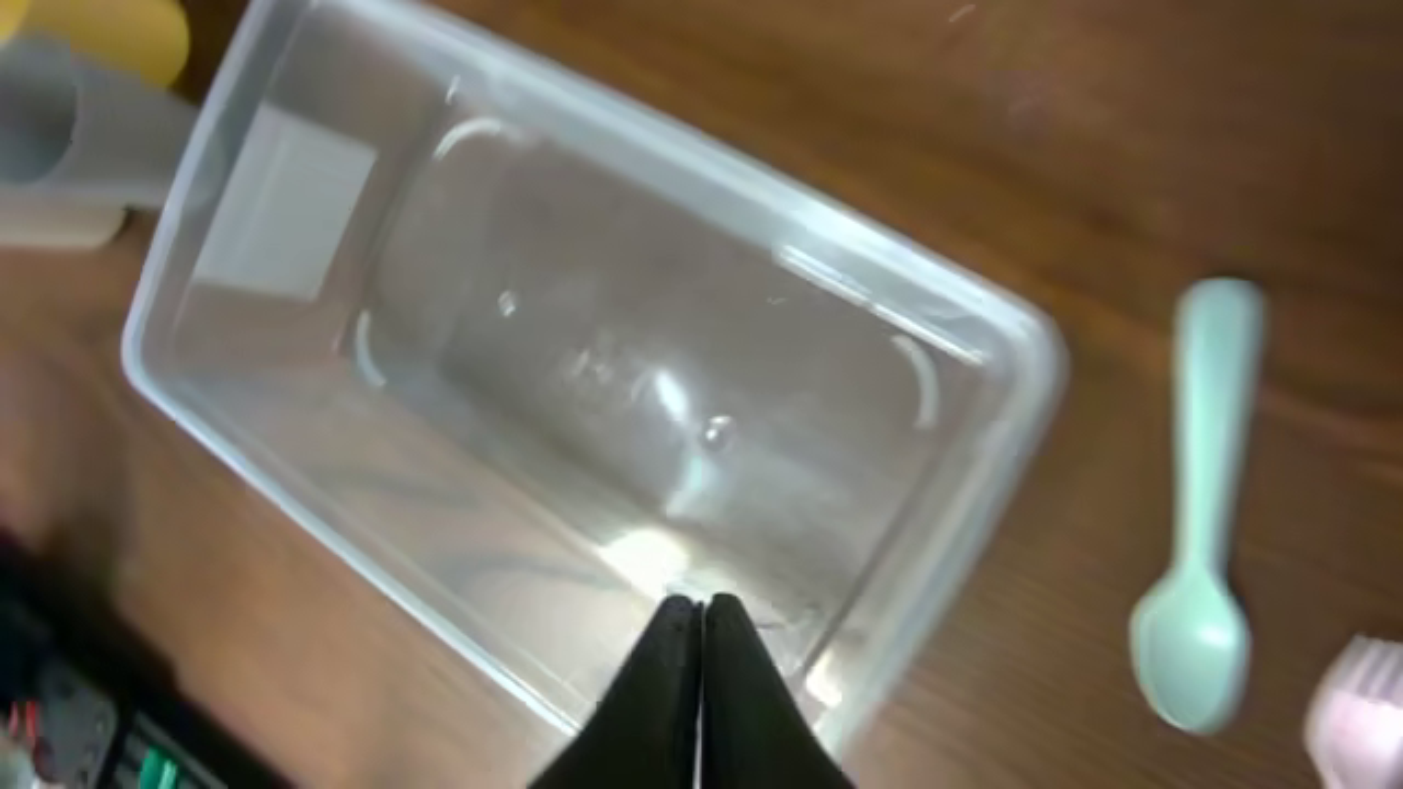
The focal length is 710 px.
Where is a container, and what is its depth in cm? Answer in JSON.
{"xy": [597, 382], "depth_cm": 33.3}
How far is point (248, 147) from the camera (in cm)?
29.1
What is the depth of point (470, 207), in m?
0.353
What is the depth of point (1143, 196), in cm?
26.2
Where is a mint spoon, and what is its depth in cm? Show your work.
Pixel: (1191, 636)
Endpoints: (1187, 728), (1205, 281)
Size in the image = √((1205 - 1187)² + (728 - 281)²) = 447 px
Actual size ≈ 15.9 cm
Depth = focal length · actual size / size in the image = 710 · 15.9 / 447 = 25.3 cm
